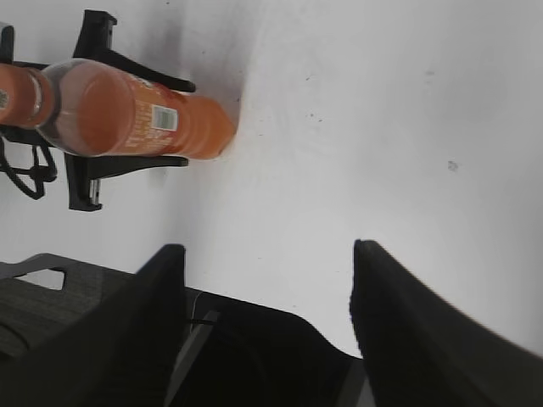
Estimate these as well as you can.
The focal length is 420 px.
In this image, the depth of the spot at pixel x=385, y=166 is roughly 375 millimetres.
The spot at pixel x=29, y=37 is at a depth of 498 millimetres.
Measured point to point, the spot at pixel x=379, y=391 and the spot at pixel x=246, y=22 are 385 millimetres apart.
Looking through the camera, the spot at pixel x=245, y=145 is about 415 millimetres away.
